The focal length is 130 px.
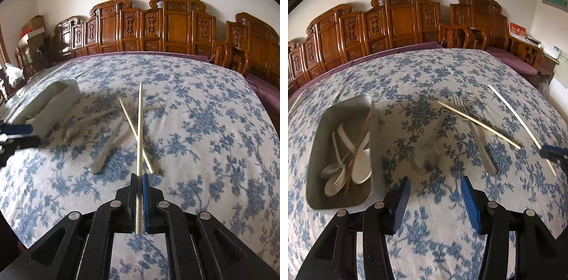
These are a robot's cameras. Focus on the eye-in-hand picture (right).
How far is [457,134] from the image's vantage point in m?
0.236

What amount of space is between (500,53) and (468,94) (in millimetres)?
1034

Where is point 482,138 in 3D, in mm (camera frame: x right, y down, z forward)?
(99, -4, 229)

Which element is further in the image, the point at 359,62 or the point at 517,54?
the point at 517,54

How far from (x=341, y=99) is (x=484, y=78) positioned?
1.463 feet

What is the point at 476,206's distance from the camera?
7.4 centimetres

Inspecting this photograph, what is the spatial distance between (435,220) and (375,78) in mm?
422

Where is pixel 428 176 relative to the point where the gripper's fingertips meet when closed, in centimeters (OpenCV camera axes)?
(-0.7, 1.2, 6.4)

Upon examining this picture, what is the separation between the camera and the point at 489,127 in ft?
0.773

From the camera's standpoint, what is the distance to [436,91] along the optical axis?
0.315 m

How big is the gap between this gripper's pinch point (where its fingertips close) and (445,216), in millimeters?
69

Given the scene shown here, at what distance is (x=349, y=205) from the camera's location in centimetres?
16.1

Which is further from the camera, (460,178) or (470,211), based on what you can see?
(460,178)

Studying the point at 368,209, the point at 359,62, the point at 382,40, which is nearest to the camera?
the point at 368,209

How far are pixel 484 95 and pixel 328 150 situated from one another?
0.382m

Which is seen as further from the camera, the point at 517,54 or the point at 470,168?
the point at 517,54

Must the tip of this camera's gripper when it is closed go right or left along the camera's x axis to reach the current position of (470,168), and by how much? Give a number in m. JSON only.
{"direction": "right", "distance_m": 0.058}

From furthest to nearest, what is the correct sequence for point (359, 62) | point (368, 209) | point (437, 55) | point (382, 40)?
1. point (382, 40)
2. point (359, 62)
3. point (437, 55)
4. point (368, 209)

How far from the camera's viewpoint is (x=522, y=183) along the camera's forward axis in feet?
0.569

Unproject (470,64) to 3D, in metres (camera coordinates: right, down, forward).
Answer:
(0.155, -0.290, 0.430)

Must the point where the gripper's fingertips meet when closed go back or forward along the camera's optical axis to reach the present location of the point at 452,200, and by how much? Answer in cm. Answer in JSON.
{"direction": "forward", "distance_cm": 4.1}

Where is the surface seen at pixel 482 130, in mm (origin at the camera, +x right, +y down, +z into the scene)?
(104, -20, 241)

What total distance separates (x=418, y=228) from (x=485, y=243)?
0.095m

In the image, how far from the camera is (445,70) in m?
0.391

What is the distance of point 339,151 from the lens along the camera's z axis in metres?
0.216

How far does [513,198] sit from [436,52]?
620mm

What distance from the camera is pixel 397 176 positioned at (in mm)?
193
